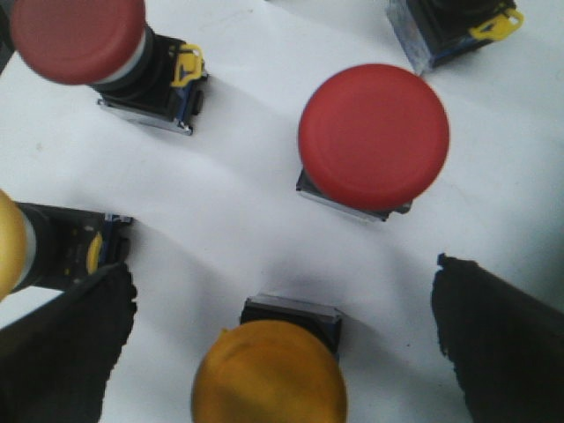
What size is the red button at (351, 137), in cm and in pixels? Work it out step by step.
Real span ≈ 3.7 cm
Opposite edges: (299, 137), (448, 137)
Span in the image = 448 - 299 = 149 px
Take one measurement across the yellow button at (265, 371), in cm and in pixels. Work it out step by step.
Real span ≈ 3.5 cm
Opposite edges: (197, 371), (339, 371)
Span in the image = 339 - 197 = 142 px
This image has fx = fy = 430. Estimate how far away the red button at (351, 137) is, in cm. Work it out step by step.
Distance from the camera = focal length * real span / span in the image = 430 * 3.7 / 149 = 10.7 cm
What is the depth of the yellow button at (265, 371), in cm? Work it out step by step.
Distance from the camera = focal length * real span / span in the image = 430 * 3.5 / 142 = 10.6 cm
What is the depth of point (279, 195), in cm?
18.4
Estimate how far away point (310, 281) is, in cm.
17.9
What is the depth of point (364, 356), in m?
0.174
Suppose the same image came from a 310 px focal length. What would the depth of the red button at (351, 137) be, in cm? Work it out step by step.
Distance from the camera = focal length * real span / span in the image = 310 * 3.7 / 149 = 7.7 cm
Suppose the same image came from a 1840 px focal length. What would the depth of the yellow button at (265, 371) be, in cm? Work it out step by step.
Distance from the camera = focal length * real span / span in the image = 1840 * 3.5 / 142 = 45.4 cm
